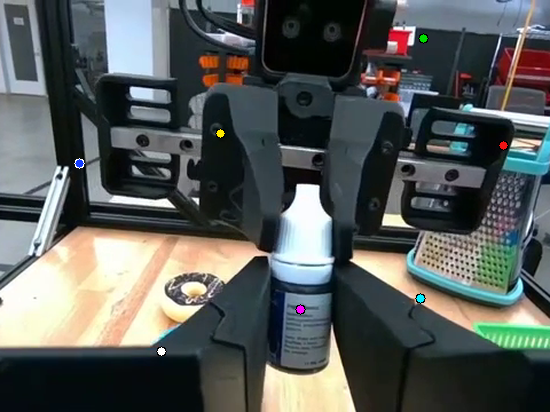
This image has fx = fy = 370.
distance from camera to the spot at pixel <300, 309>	95 millimetres
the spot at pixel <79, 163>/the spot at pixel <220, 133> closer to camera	the spot at pixel <220, 133>
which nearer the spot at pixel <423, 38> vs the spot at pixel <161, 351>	the spot at pixel <161, 351>
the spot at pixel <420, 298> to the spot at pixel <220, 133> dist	457 millimetres
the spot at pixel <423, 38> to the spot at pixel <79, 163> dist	4646 millimetres
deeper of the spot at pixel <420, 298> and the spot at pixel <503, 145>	the spot at pixel <420, 298>
